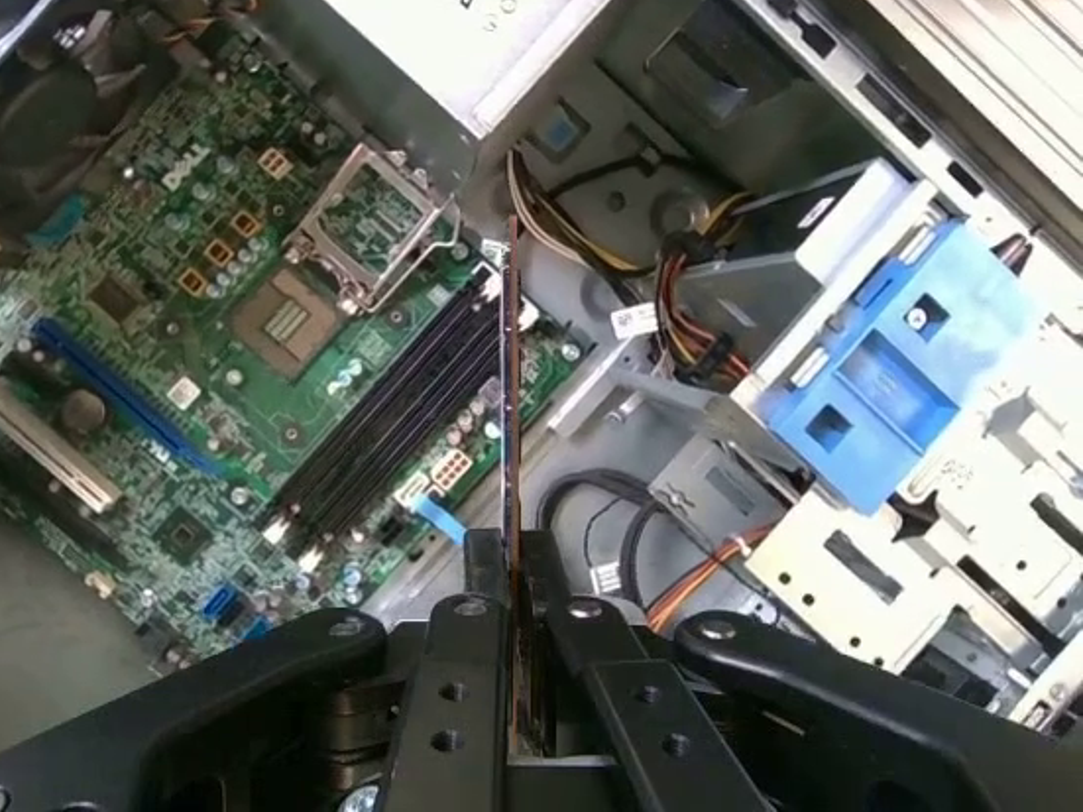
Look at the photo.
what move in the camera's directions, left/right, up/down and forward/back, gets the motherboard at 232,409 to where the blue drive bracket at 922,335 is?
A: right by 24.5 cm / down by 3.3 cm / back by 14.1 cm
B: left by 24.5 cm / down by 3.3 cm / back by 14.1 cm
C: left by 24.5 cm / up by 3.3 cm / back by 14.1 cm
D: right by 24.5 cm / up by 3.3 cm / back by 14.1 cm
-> D
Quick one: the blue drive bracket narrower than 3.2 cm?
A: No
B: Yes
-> A
